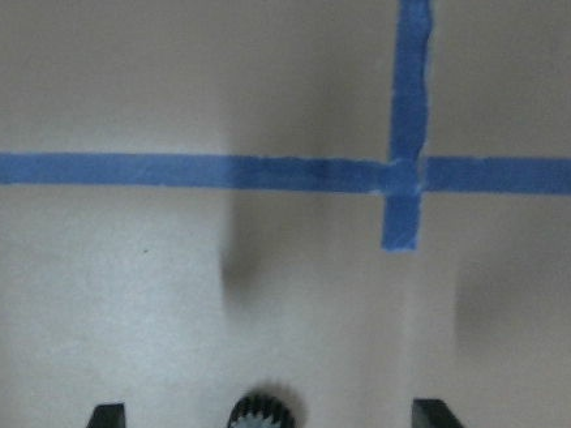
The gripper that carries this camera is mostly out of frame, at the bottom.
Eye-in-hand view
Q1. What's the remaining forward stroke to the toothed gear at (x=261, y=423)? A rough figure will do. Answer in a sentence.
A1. The axial distance from the jaws to the toothed gear at (x=261, y=423) is 3 cm.

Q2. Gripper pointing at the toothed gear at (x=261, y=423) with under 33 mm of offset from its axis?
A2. yes

